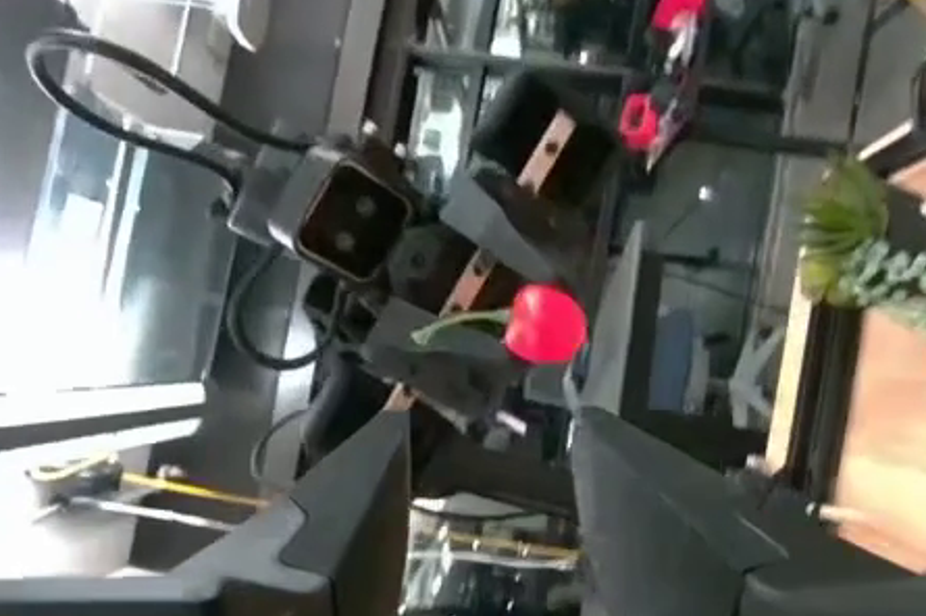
Could a parallel gripper set to 5.1 cm close around the red cherry? True or false?
True.
Quick one: depth of the red cherry? Roughly is fine.
21 cm.
At what distance from the camera does the green stem at (460, 317) appear? Roughly is fine.
27 cm.
